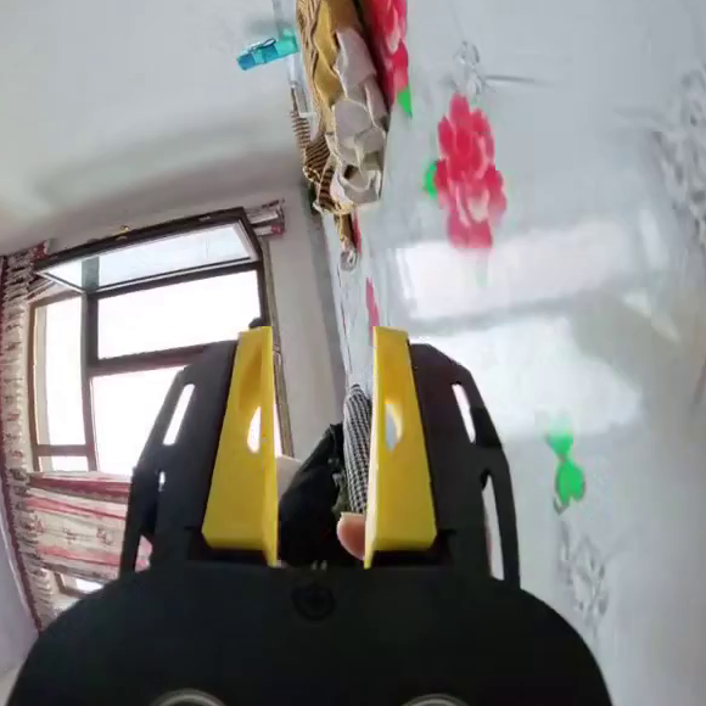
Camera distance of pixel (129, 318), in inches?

66.0 inches

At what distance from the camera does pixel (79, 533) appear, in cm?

131.8 centimeters

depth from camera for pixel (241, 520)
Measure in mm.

62 millimeters

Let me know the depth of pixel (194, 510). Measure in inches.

2.4 inches

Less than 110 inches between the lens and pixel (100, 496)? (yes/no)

yes

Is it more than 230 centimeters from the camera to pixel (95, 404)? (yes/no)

no

